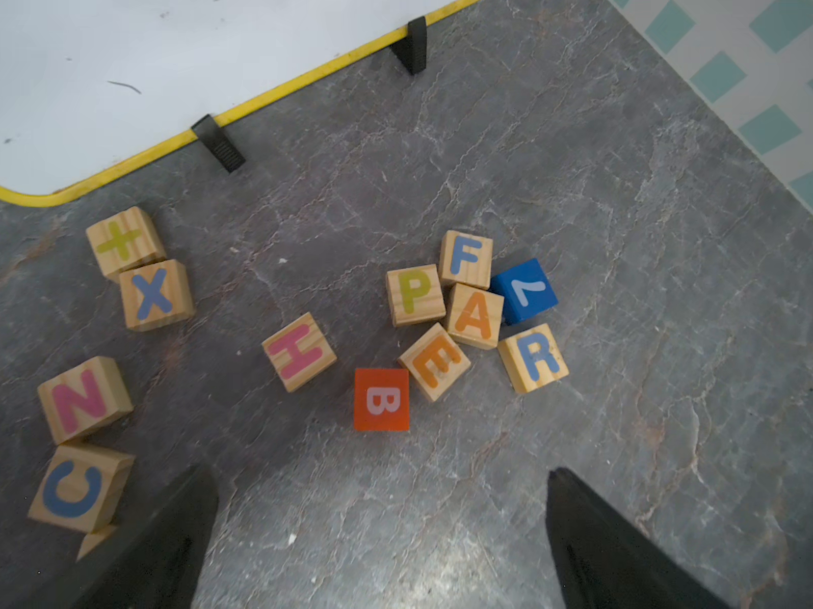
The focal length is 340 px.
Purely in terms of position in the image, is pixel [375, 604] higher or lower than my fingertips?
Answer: Lower
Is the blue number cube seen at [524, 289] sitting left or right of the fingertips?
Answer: Right
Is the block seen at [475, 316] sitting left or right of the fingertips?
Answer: Right
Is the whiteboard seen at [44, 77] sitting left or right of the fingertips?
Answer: Left
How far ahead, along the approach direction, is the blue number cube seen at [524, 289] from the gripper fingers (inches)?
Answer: 4.8 inches
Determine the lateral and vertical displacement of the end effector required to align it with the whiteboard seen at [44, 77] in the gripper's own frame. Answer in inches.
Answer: Left: 5.8 inches, up: 3.9 inches
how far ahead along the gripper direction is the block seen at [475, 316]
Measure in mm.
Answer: 110 millimetres
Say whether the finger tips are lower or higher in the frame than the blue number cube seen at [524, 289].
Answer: Lower
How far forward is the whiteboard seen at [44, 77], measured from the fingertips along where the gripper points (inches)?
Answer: 4.4 inches
